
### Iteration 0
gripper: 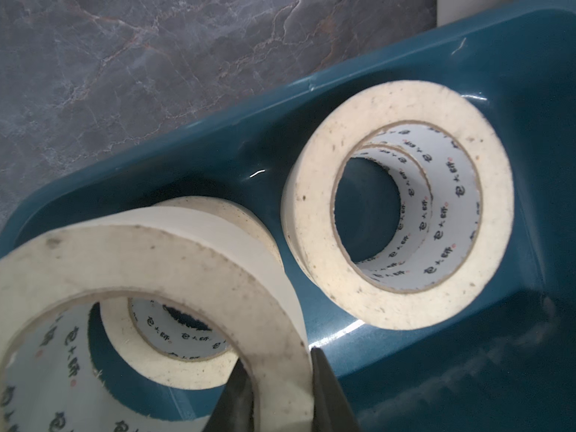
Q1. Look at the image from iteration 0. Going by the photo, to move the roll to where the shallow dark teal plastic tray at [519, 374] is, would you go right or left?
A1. right


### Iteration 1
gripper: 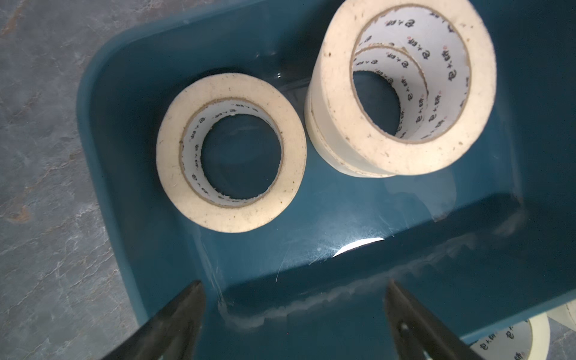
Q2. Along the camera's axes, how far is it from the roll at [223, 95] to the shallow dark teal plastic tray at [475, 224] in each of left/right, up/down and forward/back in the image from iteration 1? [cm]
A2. right: 24.2 cm, down: 10.5 cm and forward: 5.2 cm

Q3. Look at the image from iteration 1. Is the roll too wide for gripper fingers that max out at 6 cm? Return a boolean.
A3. true

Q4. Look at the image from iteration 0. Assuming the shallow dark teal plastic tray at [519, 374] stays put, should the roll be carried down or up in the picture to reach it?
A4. down

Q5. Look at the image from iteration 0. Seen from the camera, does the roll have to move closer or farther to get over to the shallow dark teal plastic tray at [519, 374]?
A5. farther

